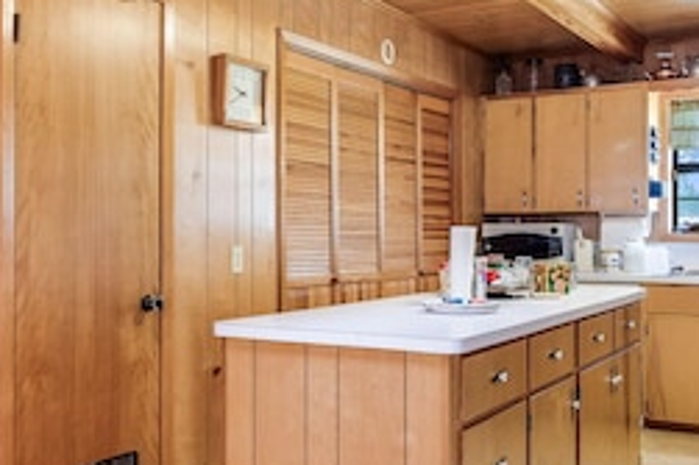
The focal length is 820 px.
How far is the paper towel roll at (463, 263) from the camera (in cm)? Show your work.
Opposite edges: (464, 224), (460, 302)
Actual span ≈ 26.2 cm
Span in the image = √((464 - 460)² + (302 - 224)²) = 78 px
Distance from the camera = focal length · actual span / span in the image = 820 · 26.2 / 78 = 275.4 cm
